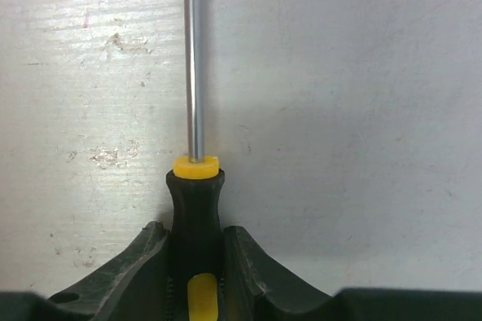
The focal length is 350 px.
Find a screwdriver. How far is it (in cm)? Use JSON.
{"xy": [194, 311], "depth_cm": 13.4}
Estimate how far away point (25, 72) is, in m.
0.13
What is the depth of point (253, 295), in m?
0.07
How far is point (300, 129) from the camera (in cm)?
13.1
